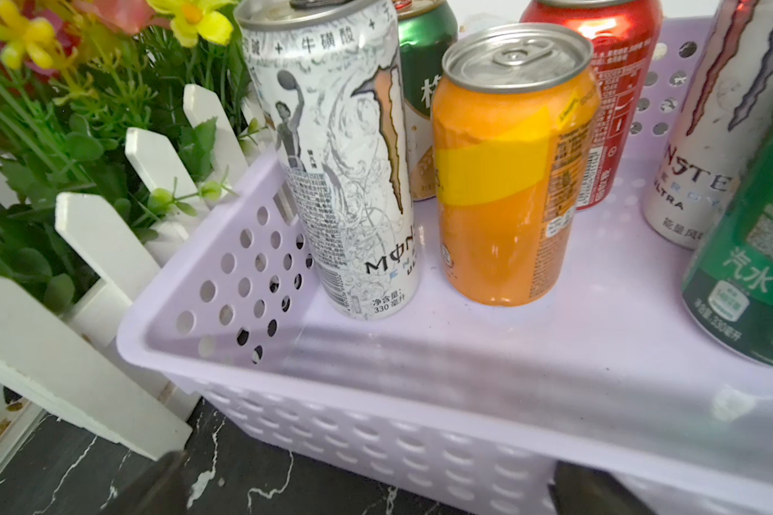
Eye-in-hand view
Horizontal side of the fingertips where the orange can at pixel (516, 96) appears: right
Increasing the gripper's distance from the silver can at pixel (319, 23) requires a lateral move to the right.
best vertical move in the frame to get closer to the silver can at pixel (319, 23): up
